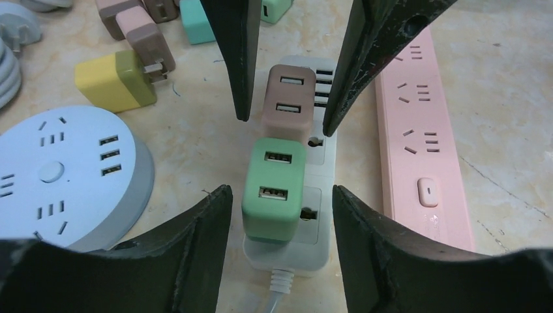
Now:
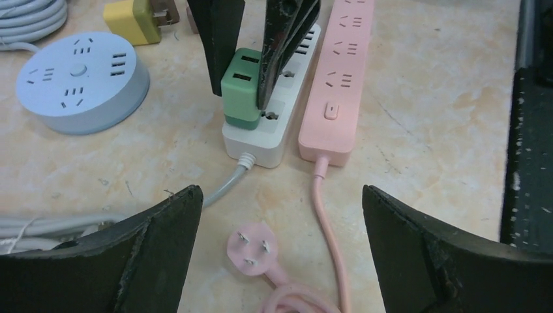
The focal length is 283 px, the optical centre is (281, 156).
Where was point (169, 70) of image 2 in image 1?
[177, 143]
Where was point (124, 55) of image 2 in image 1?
[116, 138]
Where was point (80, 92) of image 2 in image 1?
[61, 209]
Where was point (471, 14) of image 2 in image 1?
[528, 19]
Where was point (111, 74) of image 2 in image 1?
[103, 172]
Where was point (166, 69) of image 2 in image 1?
[173, 141]
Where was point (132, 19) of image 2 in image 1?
[116, 82]
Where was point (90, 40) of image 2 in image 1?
[63, 120]
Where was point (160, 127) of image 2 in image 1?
hidden
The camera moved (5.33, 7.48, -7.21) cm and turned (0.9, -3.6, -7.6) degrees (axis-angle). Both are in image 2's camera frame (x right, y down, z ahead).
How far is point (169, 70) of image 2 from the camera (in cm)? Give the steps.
Match in image 1: (177, 143)
Lens distortion: small
Without the rotation = (177, 143) rotated by (-0.9, 3.6, 7.6) degrees = (199, 135)
Shift in y = 135 - 70 = 65 px
Pixels from centre = 135 - 156 = -21 px
Depth = (focal length * move down - pixels from centre * move ahead) / shift = (283 * 7.48 - (-21) * (-7.21)) / 65 = (2116.84 - 151.41) / 65 = 1965.43 / 65 = 30.2 cm
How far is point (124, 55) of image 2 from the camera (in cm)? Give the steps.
Match in image 1: (116, 138)
Lens distortion: small
Without the rotation = (116, 138) rotated by (-0.9, 3.6, 7.6) degrees = (143, 123)
Shift in y = 123 - 55 = 68 px
Pixels from centre = 123 - 156 = -33 px
Depth = (focal length * move down - pixels from centre * move ahead) / shift = (283 * 7.48 - (-33) * (-7.21)) / 68 = (2116.84 - 237.93) / 68 = 1878.91 / 68 = 27.6 cm
